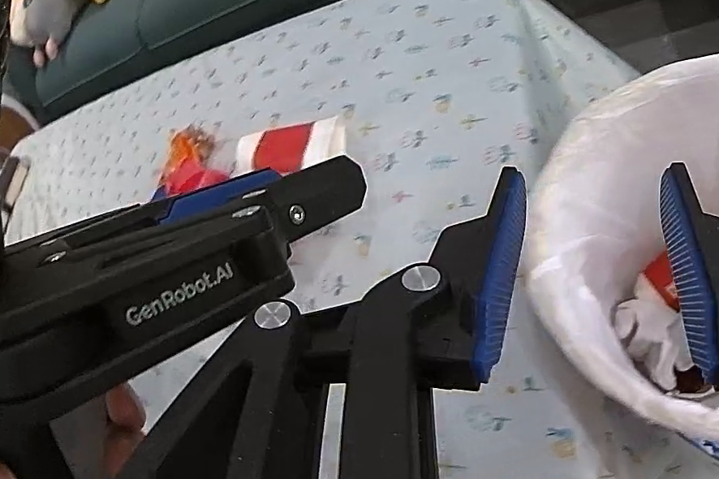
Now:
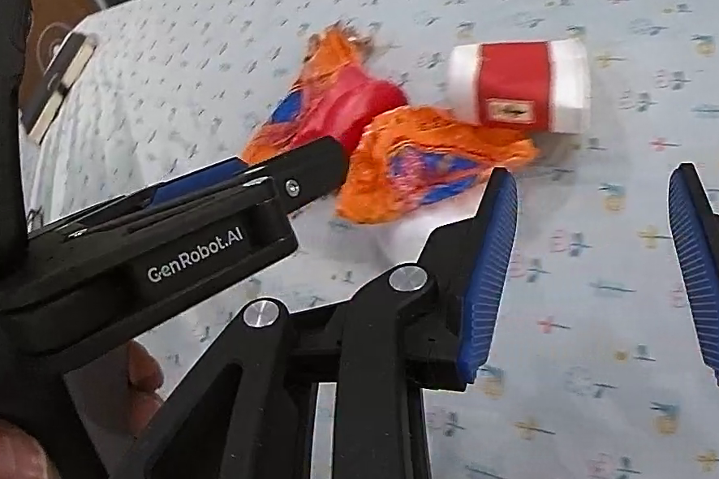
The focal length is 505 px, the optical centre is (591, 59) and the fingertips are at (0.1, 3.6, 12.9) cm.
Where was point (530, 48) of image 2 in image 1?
[300, 129]
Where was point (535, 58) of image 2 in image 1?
[295, 138]
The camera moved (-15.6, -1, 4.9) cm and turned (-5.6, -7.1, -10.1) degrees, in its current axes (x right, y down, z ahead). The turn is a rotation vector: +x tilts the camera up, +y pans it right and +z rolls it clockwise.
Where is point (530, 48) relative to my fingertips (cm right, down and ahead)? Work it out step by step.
In image 1: (300, 129)
Lens distortion: too large to triangulate
Depth by eye ≈ 33.0 cm
Right of the camera = (x - centre x) × depth / focal length = (530 - 591) × 33.0 / 505 = -4.0 cm
Down from the camera = (y - centre y) × depth / focal length = (48 - 59) × 33.0 / 505 = -0.7 cm
From the fingertips = (right, down, depth) - fingertips = (-4.0, -0.7, 33.0) - (0.1, 3.6, 12.9) = (-4.1, -4.3, 20.1) cm
Between the fingers? no
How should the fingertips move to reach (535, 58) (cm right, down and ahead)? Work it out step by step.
In image 1: (295, 138)
Lens distortion: too large to triangulate
Depth by eye ≈ 32.3 cm
Right of the camera = (x - centre x) × depth / focal length = (535 - 591) × 32.3 / 505 = -3.6 cm
Down from the camera = (y - centre y) × depth / focal length = (58 - 59) × 32.3 / 505 = -0.1 cm
From the fingertips = (right, down, depth) - fingertips = (-3.6, -0.1, 32.3) - (0.1, 3.6, 12.9) = (-3.7, -3.7, 19.4) cm
Between the fingers? no
